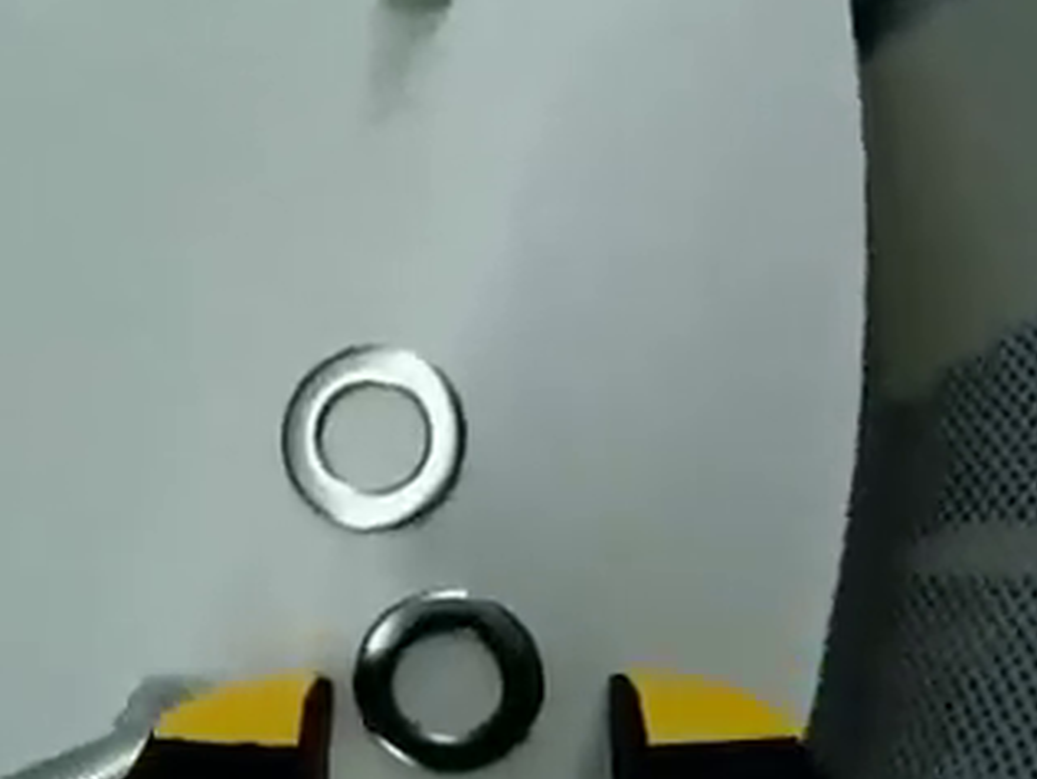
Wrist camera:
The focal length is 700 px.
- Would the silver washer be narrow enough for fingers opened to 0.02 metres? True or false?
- False
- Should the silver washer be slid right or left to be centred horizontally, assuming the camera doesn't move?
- Right
